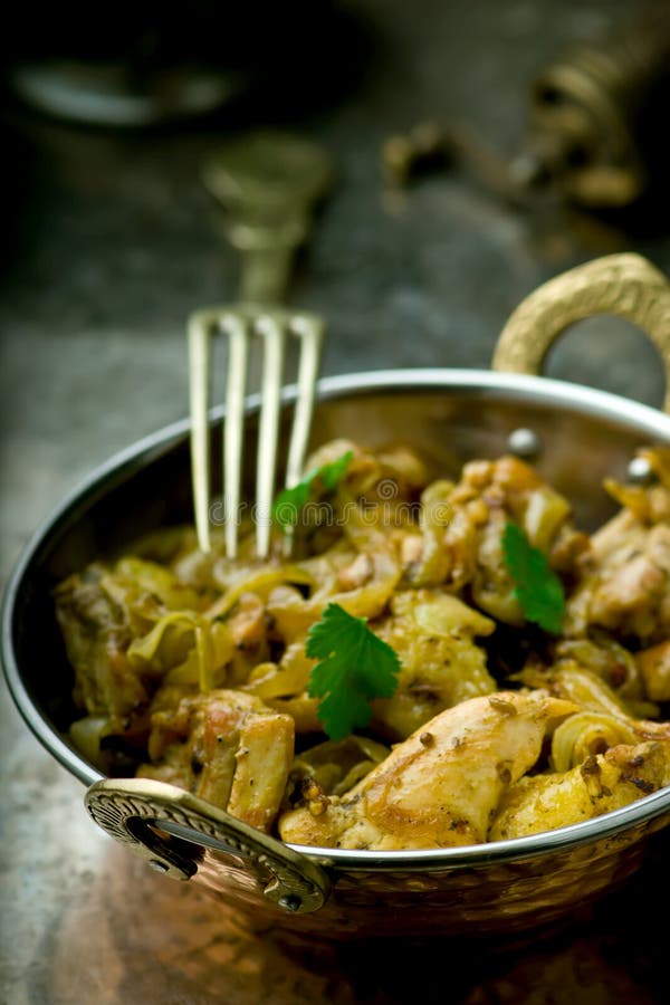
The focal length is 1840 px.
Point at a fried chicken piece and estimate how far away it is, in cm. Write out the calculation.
Location: (436, 779)
Edge pixels: (290, 842), (574, 706)
Apparent span = √((574 - 290)² + (842 - 706)²) = 315 px
Physical span ≈ 4.9 cm
Depth = focal length · physical span / apparent span = 1840 · 4.9 / 315 = 28.6 cm
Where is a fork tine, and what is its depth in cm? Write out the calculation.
Location: (235, 424)
Edge pixels: (230, 556), (237, 315)
Apparent span = √((237 - 230)² + (556 - 315)²) = 241 px
Physical span ≈ 4.8 cm
Depth = focal length · physical span / apparent span = 1840 · 4.8 / 241 = 36.6 cm
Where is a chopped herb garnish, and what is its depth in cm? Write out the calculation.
Location: (348, 670)
Edge pixels: (338, 604), (351, 731)
Apparent span = √((351 - 338)² + (731 - 604)²) = 128 px
Physical span ≈ 2.1 cm
Depth = focal length · physical span / apparent span = 1840 · 2.1 / 128 = 30.2 cm
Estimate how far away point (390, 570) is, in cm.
32.8
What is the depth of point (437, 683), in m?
0.311
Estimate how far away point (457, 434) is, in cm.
38.0
